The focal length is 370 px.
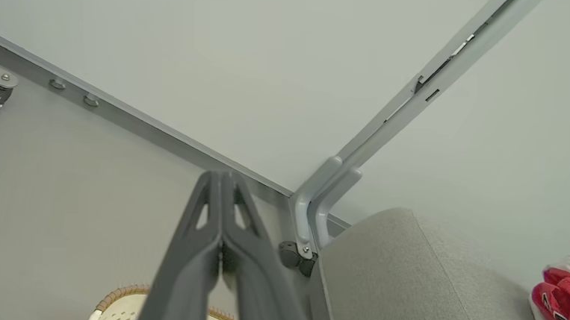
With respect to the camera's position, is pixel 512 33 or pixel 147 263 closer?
pixel 147 263

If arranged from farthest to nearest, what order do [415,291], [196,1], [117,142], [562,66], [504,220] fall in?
[504,220], [562,66], [117,142], [196,1], [415,291]

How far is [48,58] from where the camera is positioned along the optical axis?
715 mm

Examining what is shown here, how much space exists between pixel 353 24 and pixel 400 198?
50.2 cm

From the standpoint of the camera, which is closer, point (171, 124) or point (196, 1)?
point (196, 1)

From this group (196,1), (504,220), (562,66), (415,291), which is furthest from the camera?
(504,220)

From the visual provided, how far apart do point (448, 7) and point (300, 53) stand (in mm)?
292

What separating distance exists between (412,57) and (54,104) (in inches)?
31.12

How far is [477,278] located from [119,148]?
72.7 cm

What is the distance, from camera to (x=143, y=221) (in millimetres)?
699

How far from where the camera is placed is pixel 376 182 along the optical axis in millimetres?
1028

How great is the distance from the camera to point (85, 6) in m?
0.668

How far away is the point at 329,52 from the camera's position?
80.2cm

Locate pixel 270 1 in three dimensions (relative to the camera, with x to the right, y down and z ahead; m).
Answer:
(-0.027, -0.310, 0.723)

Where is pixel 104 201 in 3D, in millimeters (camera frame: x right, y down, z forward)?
(-350, 81, 668)

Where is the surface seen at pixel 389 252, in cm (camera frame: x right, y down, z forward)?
(17.8, 16.1, 68.0)

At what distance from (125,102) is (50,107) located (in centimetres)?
16.9

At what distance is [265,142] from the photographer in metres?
0.913

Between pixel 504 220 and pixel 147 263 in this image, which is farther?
pixel 504 220

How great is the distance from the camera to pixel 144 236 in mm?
676

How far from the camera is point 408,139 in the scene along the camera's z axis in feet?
3.138

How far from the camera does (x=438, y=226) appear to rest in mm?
721

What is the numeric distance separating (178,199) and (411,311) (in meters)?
0.498
